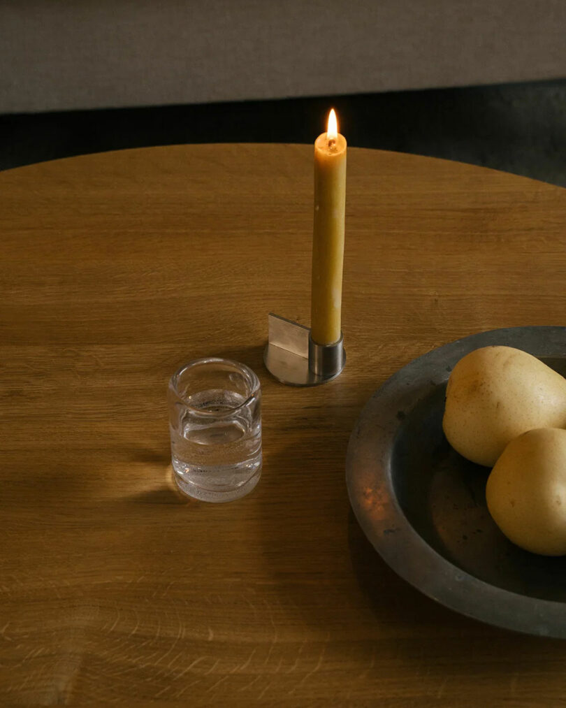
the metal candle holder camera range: 109.1 centimetres
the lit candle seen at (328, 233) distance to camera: 99.7 centimetres
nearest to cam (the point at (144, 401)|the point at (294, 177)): The point at (144, 401)
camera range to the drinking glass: 98.2 centimetres
